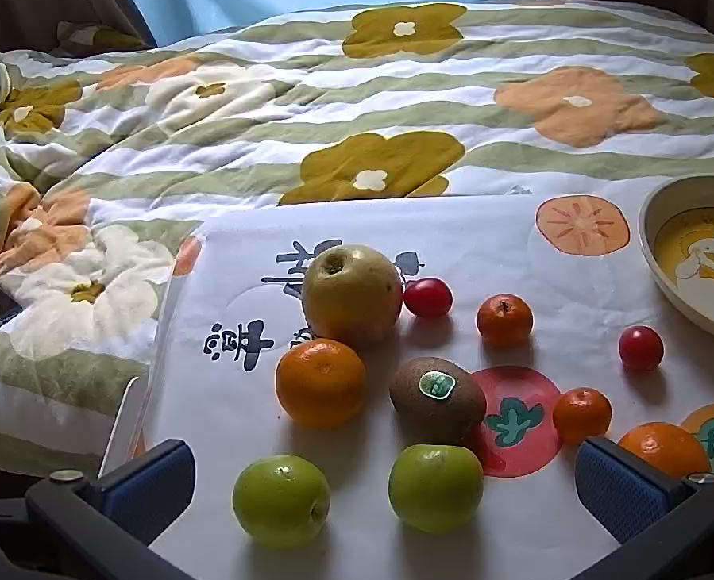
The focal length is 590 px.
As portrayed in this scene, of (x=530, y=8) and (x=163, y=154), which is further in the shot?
(x=530, y=8)

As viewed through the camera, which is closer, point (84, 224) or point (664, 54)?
point (84, 224)

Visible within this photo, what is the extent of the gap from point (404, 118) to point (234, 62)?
48.4 centimetres

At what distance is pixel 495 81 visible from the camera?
1046 millimetres

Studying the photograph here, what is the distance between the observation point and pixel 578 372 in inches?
15.23

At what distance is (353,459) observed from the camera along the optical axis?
0.365 m

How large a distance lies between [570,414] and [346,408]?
0.139 meters

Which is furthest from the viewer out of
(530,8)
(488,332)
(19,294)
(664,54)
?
(530,8)

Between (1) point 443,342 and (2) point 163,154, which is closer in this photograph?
(1) point 443,342

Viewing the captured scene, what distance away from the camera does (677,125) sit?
2.952ft

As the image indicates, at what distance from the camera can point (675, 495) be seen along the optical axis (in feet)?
0.301

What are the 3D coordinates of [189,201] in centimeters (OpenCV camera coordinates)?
(-27.4, -14.4, 93.6)

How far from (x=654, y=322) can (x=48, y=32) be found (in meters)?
1.865

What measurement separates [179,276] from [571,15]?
3.713ft

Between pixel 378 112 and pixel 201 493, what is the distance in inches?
31.79

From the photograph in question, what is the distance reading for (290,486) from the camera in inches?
12.19

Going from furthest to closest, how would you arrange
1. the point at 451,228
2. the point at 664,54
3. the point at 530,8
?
the point at 530,8, the point at 664,54, the point at 451,228

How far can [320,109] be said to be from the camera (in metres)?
1.073

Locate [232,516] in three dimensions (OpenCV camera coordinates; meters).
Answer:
(-0.079, 0.140, 0.346)

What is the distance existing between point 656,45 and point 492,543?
47.40 inches

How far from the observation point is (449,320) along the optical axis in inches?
17.11

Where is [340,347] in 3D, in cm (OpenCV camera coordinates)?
(-1.1, 3.7, 38.1)

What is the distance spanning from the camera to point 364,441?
1.224 ft
